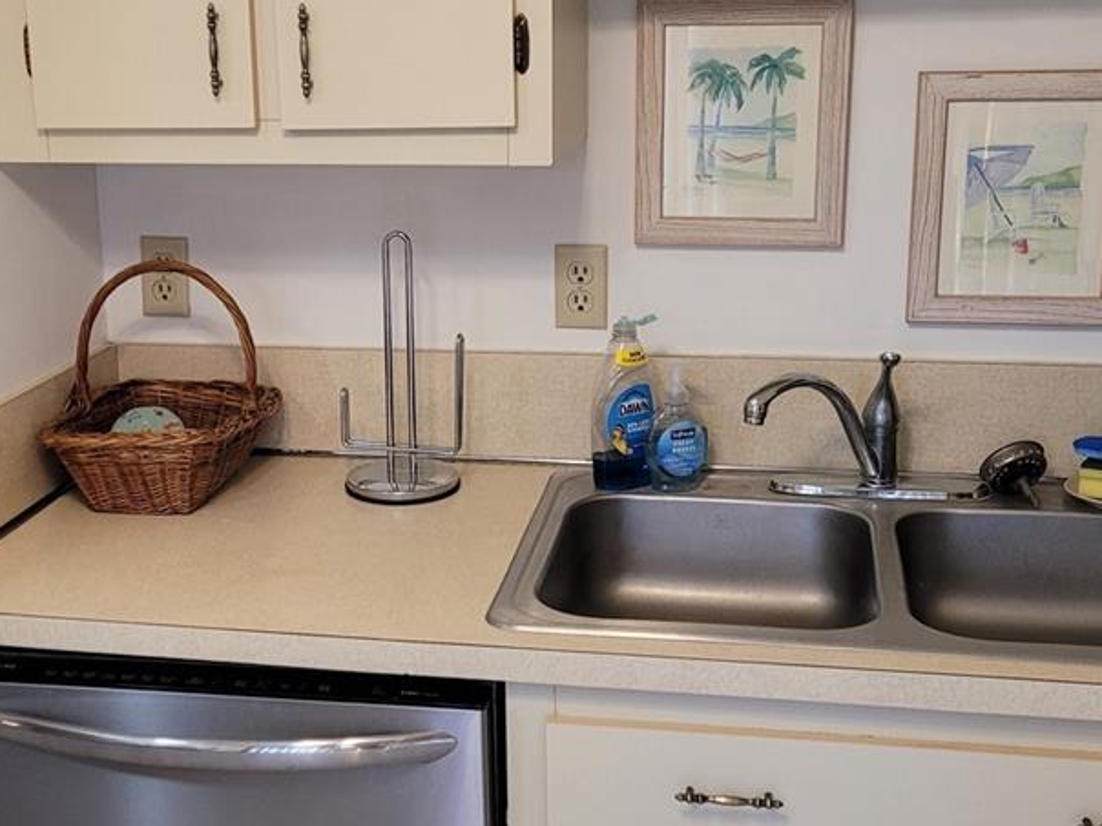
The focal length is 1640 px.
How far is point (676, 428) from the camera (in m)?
2.05
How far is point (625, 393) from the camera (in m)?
2.06
